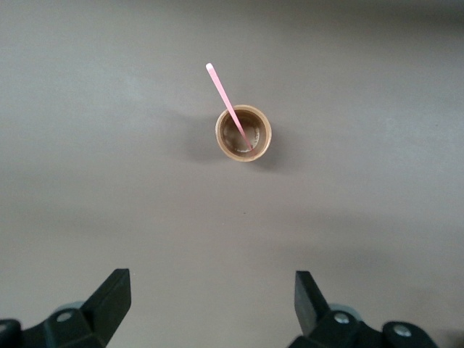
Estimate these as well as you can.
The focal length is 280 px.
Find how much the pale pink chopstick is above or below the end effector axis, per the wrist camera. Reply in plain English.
Measured in the wrist cam image, the pale pink chopstick's vertical distance from the end effector's aim line is 0.161 m up.
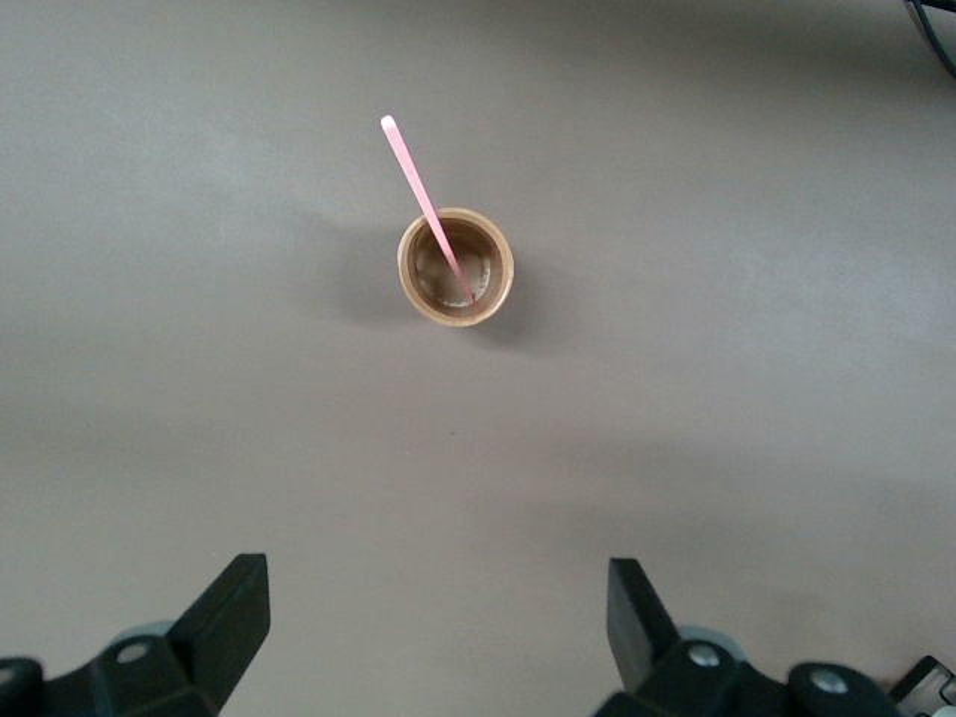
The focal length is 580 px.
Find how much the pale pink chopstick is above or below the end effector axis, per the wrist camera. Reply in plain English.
Measured in the wrist cam image, the pale pink chopstick's vertical distance from the end effector's aim line is 0.165 m up.
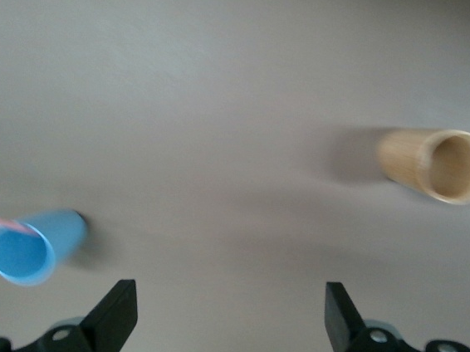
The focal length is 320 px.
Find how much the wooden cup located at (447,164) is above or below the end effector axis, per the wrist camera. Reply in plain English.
Measured in the wrist cam image, the wooden cup located at (447,164)'s vertical distance from the end effector's aim line is 0.040 m up.
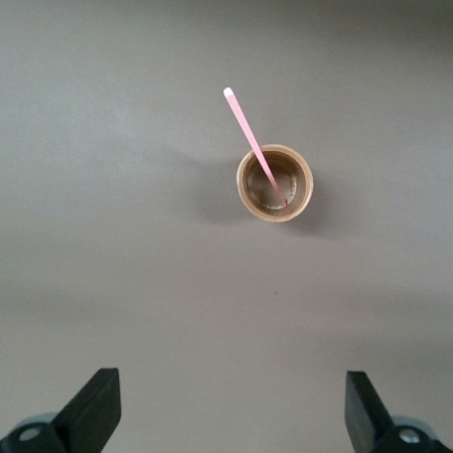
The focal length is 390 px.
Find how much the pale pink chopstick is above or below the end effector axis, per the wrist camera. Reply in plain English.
Measured in the wrist cam image, the pale pink chopstick's vertical distance from the end effector's aim line is 0.120 m up.
